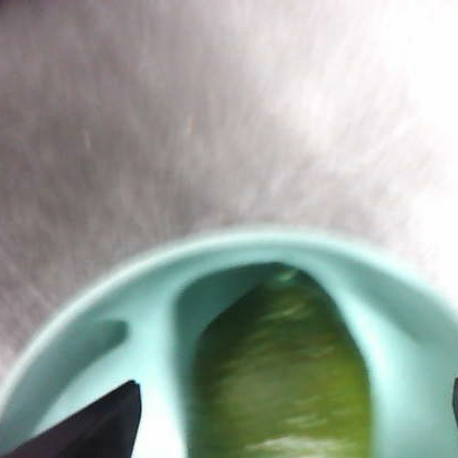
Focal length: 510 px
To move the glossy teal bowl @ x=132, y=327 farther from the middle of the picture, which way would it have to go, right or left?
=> left
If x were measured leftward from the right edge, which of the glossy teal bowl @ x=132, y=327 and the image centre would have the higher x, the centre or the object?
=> the object
